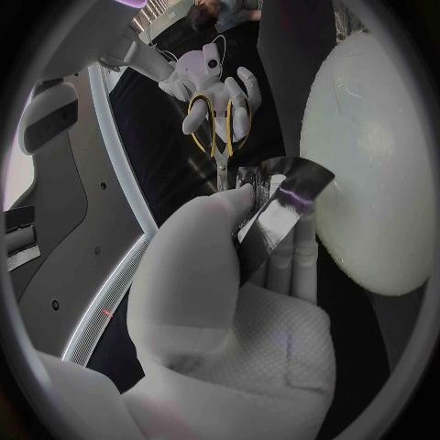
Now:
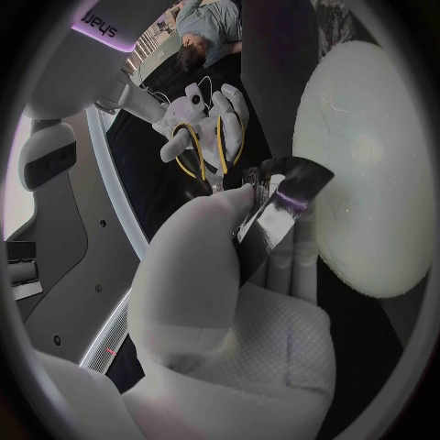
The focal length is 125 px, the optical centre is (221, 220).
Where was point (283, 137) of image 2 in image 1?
[296, 113]
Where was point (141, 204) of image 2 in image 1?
[143, 168]
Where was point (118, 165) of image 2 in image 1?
[121, 127]
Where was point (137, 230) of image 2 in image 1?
[138, 194]
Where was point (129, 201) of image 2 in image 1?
[131, 163]
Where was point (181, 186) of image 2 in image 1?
[185, 152]
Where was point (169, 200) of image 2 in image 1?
[171, 164]
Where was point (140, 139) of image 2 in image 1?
[145, 101]
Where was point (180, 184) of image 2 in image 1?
[183, 150]
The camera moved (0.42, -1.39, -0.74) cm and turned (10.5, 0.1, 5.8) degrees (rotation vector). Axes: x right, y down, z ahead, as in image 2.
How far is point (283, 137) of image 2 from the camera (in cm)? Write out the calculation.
Same point in image 1: (296, 113)
Lens distortion: too large to triangulate
Estimated depth ~ 39.9 cm
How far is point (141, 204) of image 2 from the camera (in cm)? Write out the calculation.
Same point in image 1: (143, 168)
Lens distortion: too large to triangulate
Estimated depth ~ 147.6 cm
